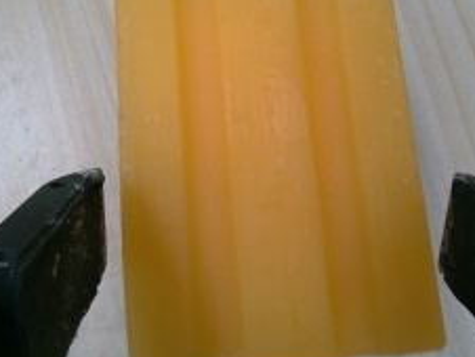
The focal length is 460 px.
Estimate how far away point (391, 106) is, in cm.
10.7
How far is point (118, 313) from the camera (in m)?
0.181
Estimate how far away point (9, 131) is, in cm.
19.3
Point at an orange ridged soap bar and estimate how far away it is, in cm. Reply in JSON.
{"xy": [272, 152], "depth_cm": 10.5}
